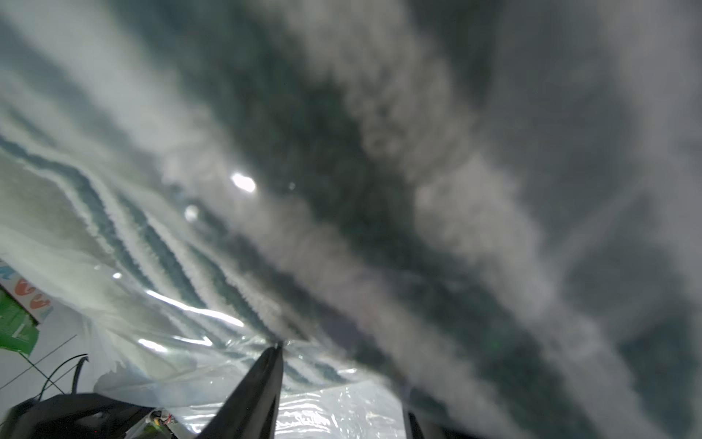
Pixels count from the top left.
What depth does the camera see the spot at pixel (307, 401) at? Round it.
About 14 centimeters from the camera.
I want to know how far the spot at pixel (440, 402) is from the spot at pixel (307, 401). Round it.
I get 10 centimeters.
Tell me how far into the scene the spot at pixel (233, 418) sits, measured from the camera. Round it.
Around 6 centimeters.
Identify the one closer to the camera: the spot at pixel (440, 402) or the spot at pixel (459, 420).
The spot at pixel (440, 402) sits closer.
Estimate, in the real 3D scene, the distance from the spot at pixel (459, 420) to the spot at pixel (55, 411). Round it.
Estimated: 29 centimeters.
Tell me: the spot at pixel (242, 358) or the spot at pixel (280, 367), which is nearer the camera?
The spot at pixel (280, 367) is in front.
